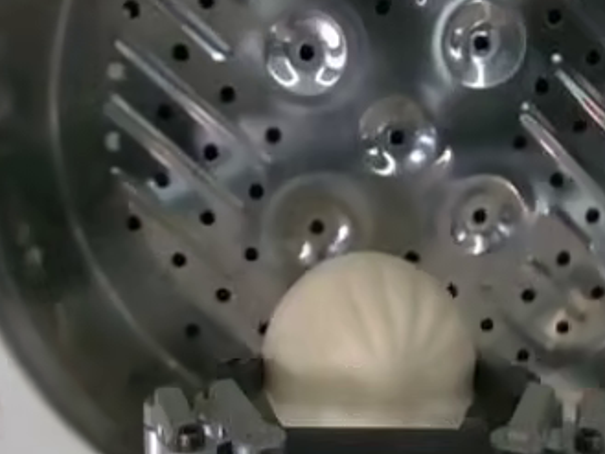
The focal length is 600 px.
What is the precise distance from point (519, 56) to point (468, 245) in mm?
84

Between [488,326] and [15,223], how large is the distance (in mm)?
204

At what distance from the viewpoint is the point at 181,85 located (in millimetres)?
252

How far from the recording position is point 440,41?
24.5 centimetres

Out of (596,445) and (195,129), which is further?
(195,129)

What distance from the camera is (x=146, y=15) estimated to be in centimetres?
24.5

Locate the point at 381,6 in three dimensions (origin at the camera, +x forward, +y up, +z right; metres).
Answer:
(0.246, 0.091, 0.033)

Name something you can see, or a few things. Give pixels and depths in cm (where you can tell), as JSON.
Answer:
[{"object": "pleated baozi", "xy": [366, 342]}, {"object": "perforated floor", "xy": [390, 127], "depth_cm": 25.3}]

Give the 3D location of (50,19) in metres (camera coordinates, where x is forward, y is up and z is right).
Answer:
(0.225, 0.076, -0.091)

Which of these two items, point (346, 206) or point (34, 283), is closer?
point (34, 283)

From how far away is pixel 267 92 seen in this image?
0.825 feet

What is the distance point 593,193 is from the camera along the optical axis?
0.856 feet

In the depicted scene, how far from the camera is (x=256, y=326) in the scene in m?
0.28

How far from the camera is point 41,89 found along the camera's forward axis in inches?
9.09

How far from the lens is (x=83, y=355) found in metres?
0.23

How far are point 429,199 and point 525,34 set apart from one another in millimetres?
79

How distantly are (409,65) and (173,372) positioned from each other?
0.17m
